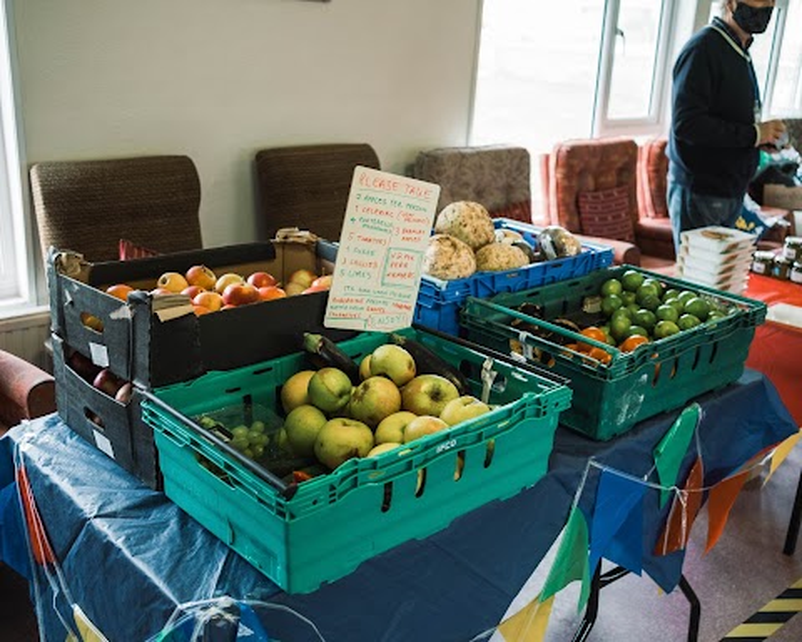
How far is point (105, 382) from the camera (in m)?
1.313
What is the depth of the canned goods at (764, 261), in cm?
301.2
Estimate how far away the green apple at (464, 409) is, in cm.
122.1
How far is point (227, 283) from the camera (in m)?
1.512
